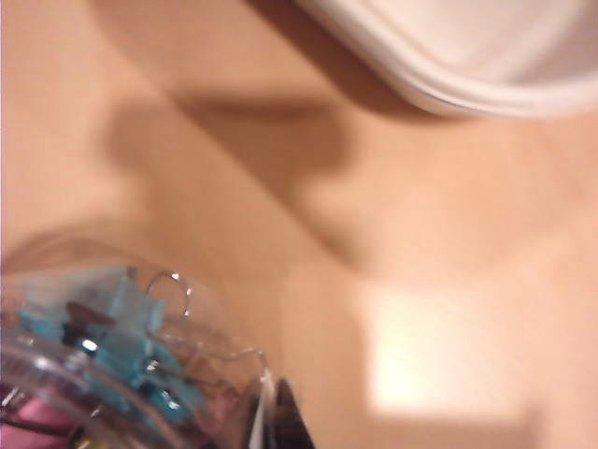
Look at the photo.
depth at point (364, 119) ... 15 cm.
3D dist point (296, 311) to point (364, 119) ... 7 cm.
camera-to-point (570, 109) distance ... 14 cm.
lens-to-point (172, 98) distance ... 15 cm.
line length point (344, 79) to point (570, 109) ... 8 cm.
point (344, 79) depth estimate ... 15 cm.
